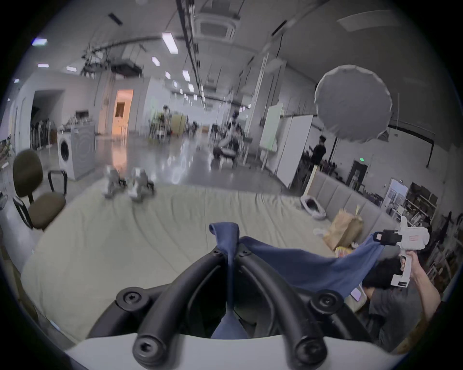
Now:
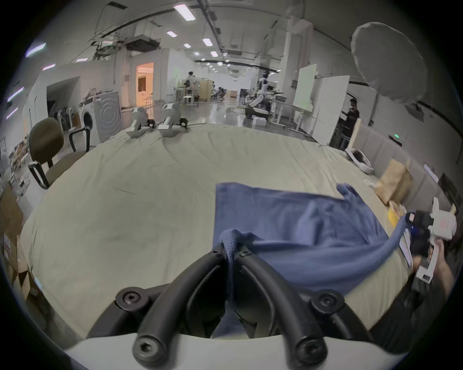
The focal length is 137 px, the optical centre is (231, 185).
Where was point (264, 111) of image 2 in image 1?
[231, 152]
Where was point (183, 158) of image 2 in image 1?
[150, 233]
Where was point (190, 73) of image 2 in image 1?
[165, 107]
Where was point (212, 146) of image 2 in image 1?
[173, 218]
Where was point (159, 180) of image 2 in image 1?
[134, 256]
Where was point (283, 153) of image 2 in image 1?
[234, 219]
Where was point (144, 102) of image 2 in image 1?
[119, 130]
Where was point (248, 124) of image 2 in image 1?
[216, 165]
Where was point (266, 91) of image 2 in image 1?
[234, 132]
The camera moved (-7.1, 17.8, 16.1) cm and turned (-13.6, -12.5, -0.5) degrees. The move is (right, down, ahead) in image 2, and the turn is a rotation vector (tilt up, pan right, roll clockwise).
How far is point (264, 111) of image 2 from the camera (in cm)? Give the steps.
In image 1: (231, 152)
Lens distortion: too large to triangulate
Depth ~ 347.5 cm
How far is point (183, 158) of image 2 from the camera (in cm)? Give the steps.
In image 1: (150, 233)
Lens distortion: too large to triangulate
Depth ~ 48.0 cm
